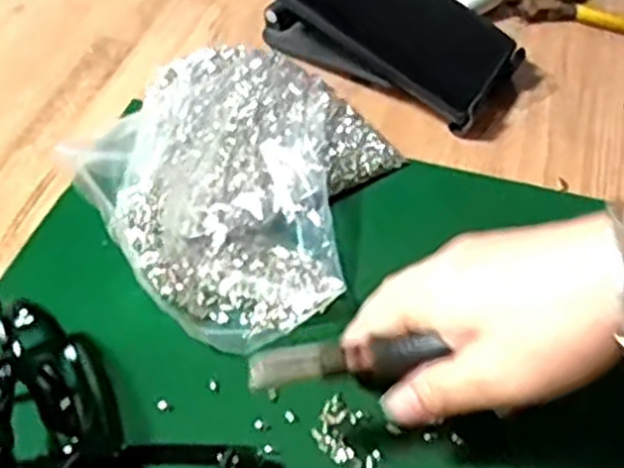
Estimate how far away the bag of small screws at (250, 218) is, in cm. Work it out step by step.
Edges: (161, 72), (334, 302)
Real span ≈ 14.9 cm
Span in the image = sqrt((334 - 161)^2 + (302 - 72)^2) = 288 px
Focal length ≈ 790 px
Distance = focal length * real span / span in the image = 790 * 14.9 / 288 = 40.9 cm
